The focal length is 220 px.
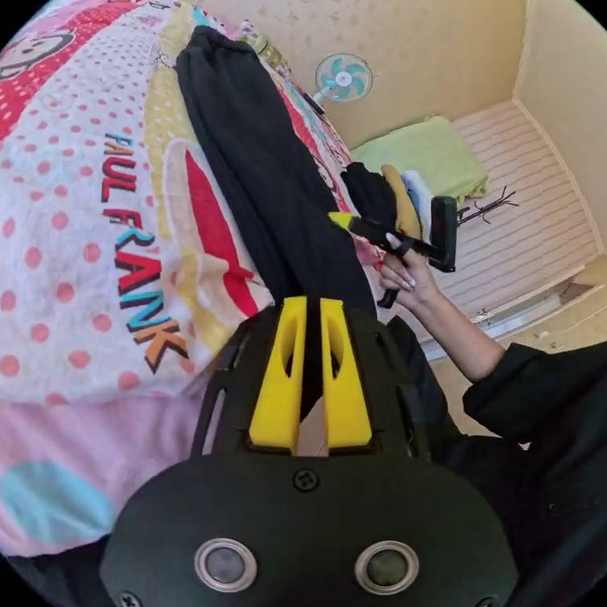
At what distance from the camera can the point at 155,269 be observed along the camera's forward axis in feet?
0.384

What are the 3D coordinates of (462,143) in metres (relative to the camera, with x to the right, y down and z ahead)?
(1.473, -1.529, 1.459)

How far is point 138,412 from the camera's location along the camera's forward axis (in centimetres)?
9.0

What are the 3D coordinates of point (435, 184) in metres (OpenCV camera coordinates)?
(1.178, -1.090, 1.647)

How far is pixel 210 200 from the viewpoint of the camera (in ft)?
0.571

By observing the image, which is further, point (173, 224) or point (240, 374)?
point (173, 224)

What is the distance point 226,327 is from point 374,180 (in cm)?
82.3

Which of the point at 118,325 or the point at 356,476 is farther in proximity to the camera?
the point at 118,325

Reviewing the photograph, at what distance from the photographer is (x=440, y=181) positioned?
1.624m

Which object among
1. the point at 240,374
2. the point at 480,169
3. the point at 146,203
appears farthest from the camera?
the point at 480,169

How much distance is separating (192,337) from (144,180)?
0.403 ft

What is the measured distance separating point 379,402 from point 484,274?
2.418m

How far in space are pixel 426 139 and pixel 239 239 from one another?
7.735 feet

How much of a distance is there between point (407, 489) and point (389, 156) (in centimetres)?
236.6

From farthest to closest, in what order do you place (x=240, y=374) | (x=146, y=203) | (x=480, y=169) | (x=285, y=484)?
(x=480, y=169) → (x=146, y=203) → (x=240, y=374) → (x=285, y=484)

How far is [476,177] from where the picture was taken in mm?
1482

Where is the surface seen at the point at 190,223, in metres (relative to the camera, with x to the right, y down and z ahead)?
(-0.084, -0.059, 0.150)

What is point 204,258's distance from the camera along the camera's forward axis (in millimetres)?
141

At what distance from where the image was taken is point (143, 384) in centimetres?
9.3

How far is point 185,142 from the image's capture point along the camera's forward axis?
0.174m

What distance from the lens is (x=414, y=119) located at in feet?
5.139

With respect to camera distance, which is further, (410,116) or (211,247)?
(410,116)
